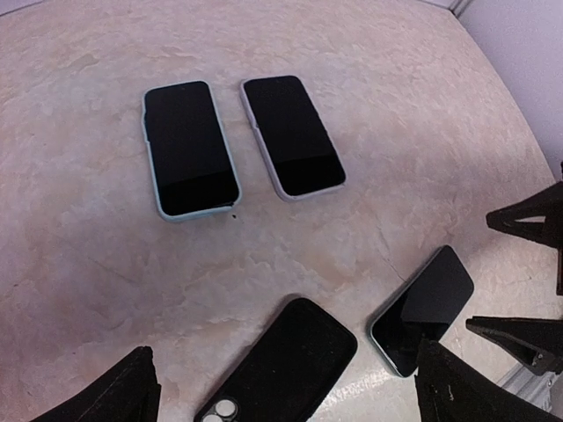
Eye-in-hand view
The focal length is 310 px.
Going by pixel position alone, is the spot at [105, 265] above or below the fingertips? above
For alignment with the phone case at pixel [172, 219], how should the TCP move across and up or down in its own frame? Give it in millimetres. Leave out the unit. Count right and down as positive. (-95, 32)
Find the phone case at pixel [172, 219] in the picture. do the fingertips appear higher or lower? lower
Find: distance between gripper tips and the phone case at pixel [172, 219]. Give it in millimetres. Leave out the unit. 194
